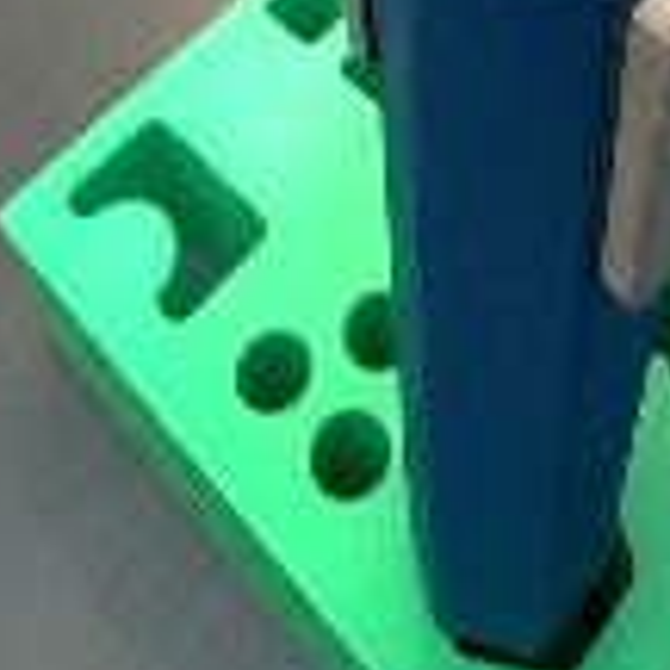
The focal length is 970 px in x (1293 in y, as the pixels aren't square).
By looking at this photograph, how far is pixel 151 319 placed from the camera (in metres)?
0.29

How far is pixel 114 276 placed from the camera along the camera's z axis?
304mm

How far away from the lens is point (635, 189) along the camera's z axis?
0.389 feet

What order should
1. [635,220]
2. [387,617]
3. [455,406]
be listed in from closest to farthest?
1. [635,220]
2. [455,406]
3. [387,617]

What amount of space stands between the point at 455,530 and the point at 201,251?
19.6cm

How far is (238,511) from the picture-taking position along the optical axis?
0.26 meters

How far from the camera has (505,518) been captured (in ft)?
0.58

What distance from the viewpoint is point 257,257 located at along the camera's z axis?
0.982 feet

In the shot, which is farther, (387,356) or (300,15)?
(300,15)

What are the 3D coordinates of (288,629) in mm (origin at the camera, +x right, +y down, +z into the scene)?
(-13, 65, 288)

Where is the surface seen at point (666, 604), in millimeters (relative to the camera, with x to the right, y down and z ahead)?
(81, 50, 229)

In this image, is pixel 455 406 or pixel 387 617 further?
pixel 387 617

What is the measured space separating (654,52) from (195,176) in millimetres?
246

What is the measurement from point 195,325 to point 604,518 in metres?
0.14

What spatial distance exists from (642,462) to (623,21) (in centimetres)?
15.5

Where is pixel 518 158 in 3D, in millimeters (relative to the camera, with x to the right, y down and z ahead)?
(24, -18, 126)

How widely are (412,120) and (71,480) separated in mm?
232

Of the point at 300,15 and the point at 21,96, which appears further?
the point at 21,96

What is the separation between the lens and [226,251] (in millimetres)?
350

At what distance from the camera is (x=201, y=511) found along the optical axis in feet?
0.99

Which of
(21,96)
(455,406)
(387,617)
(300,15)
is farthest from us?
(21,96)

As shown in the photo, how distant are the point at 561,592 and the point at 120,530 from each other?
0.554ft

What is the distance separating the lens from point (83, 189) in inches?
12.89
